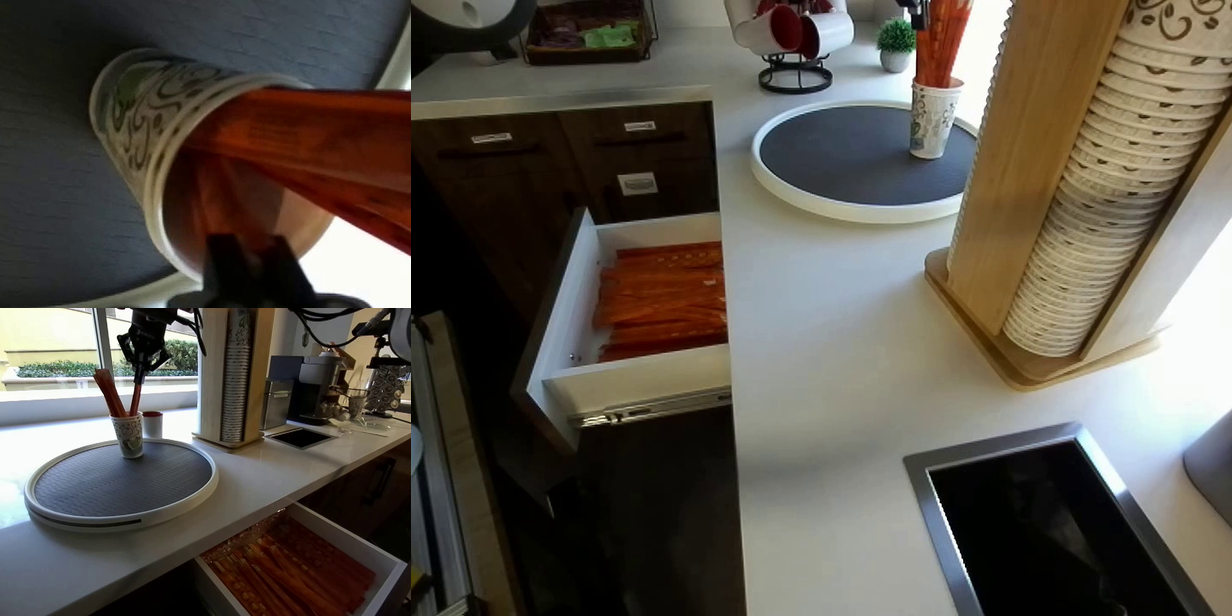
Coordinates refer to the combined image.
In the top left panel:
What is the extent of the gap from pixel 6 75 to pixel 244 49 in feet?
0.431

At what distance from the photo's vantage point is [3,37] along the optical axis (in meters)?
0.331

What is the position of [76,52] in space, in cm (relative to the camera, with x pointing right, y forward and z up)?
(-6.6, 34.9, 5.1)

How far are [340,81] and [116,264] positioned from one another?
0.170 meters

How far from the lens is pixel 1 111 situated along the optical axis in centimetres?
34.2

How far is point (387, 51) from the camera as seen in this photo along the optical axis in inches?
16.81

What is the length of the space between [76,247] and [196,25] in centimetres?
13.9

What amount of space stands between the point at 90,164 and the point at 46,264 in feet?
0.209

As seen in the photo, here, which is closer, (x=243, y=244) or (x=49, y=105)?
(x=243, y=244)

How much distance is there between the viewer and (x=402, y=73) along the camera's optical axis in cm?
43.6

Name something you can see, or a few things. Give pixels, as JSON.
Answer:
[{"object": "packet", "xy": [220, 198]}]

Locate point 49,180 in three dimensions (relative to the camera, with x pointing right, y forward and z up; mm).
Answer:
(-85, 364, -14)

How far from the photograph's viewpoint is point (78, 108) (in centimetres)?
35.9

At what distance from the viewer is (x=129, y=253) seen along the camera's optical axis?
1.308 feet

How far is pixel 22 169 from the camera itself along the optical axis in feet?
1.169

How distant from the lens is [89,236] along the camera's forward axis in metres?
0.385

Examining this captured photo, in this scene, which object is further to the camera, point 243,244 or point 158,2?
point 158,2
